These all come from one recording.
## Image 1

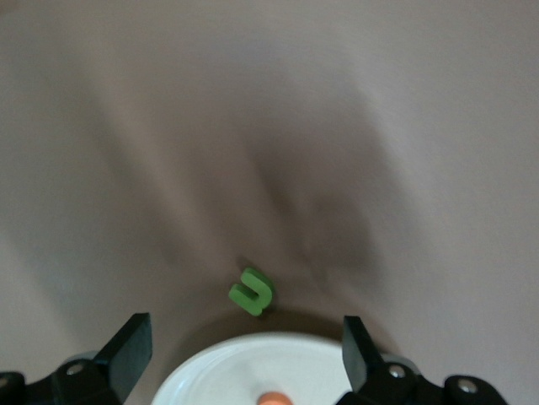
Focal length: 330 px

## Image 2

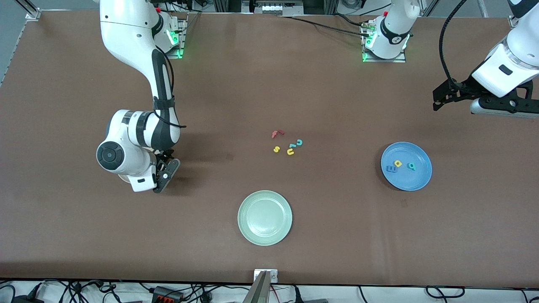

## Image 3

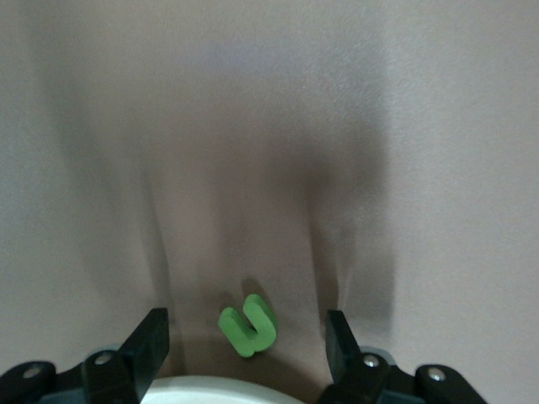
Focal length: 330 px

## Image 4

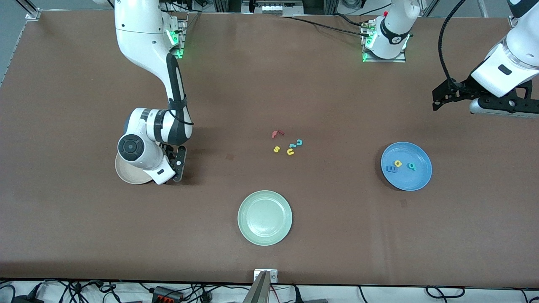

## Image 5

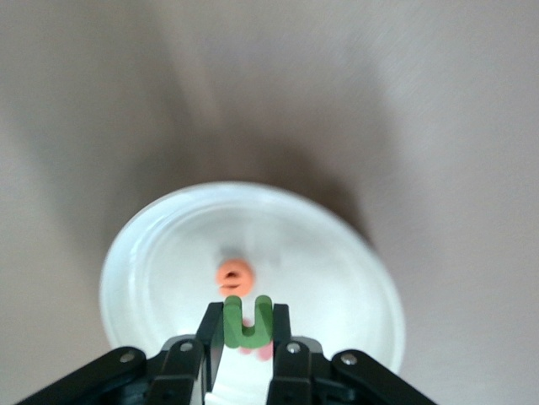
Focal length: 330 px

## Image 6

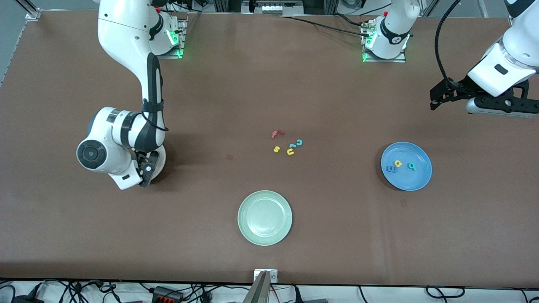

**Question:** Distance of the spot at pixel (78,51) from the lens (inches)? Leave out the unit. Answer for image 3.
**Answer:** 5.6

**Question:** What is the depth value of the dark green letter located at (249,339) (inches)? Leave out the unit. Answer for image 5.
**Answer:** 6.1

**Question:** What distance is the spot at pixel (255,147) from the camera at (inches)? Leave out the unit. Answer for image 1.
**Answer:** 7.5

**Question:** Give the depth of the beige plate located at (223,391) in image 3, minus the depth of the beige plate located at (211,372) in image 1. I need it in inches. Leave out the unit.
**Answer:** -3.1

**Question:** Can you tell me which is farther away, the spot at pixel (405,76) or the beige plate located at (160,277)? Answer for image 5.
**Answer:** beige plate located at (160,277)

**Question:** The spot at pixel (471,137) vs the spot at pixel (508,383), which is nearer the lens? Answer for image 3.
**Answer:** spot at pixel (471,137)

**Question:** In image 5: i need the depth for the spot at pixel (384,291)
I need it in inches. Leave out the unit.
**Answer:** 7.5

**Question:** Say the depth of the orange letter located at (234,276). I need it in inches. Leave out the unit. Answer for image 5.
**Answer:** 8.6

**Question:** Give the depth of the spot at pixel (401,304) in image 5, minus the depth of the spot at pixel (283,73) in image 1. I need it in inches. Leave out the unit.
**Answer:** 1.3

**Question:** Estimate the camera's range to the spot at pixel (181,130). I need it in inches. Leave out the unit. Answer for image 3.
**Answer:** 5.7

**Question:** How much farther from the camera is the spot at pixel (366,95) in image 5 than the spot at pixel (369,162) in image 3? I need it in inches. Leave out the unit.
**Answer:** 1.6

